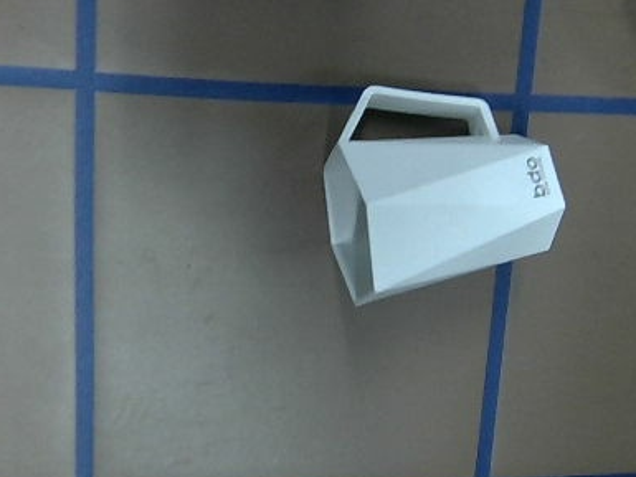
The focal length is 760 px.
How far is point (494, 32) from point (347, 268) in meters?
0.15

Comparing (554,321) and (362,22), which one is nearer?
(362,22)

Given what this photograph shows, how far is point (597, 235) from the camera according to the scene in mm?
461

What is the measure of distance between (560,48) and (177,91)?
0.704ft

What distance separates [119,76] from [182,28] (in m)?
0.04

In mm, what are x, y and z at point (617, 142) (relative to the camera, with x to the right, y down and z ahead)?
(175, -56, 449)

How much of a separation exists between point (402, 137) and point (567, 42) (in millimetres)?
108

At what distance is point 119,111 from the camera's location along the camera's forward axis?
1.291 feet

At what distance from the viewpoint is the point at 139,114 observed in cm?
39.6

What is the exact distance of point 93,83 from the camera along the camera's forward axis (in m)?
0.39

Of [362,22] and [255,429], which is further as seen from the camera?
[255,429]

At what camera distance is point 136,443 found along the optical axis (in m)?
0.44

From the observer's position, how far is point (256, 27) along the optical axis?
1.302 feet

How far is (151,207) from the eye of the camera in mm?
408

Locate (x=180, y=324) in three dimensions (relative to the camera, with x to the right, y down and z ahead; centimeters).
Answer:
(-7.6, 4.8, 42.6)

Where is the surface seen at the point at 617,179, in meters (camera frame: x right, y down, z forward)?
(0.177, -0.035, 0.454)

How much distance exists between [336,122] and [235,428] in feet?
0.61

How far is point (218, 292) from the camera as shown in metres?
0.43

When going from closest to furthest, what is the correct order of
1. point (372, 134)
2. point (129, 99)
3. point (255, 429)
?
1. point (129, 99)
2. point (372, 134)
3. point (255, 429)

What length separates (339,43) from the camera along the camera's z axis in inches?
16.02

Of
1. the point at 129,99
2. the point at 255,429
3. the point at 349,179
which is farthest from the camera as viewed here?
the point at 255,429

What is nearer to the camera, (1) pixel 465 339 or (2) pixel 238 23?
(2) pixel 238 23

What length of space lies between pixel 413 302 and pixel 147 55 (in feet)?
0.67
